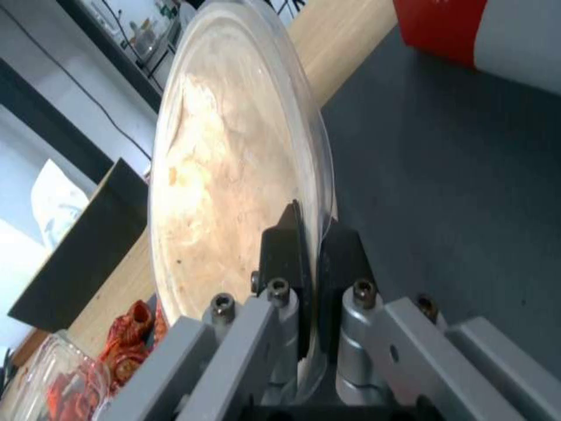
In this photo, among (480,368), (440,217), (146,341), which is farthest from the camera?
(146,341)

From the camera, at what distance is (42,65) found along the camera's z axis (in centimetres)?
69.7

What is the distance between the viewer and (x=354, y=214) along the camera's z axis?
18.6 centimetres

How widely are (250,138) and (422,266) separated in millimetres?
107

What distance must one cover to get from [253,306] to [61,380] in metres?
0.29

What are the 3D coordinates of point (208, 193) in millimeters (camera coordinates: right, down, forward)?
(-49, -10, 192)

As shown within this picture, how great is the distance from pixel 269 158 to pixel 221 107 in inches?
1.85

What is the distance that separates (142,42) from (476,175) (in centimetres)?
157.9

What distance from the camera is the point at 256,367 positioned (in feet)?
0.23

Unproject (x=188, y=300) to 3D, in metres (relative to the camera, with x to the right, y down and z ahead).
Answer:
(-0.060, 0.043, 0.185)

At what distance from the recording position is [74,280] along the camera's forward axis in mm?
454

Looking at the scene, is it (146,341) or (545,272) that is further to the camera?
(146,341)

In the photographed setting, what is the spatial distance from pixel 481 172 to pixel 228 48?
0.478 feet

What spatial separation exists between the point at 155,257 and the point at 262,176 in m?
0.10

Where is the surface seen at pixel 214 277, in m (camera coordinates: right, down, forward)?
(-0.042, 0.031, 0.183)

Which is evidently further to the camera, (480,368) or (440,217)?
(440,217)

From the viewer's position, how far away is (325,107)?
0.27 meters

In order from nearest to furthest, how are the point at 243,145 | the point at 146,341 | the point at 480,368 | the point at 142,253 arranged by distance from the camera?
the point at 480,368
the point at 243,145
the point at 146,341
the point at 142,253

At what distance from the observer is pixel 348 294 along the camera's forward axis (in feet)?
0.31

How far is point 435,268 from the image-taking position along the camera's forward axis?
0.14 metres

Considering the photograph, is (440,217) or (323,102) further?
(323,102)

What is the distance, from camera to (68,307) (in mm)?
468

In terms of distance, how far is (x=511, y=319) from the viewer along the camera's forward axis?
109mm
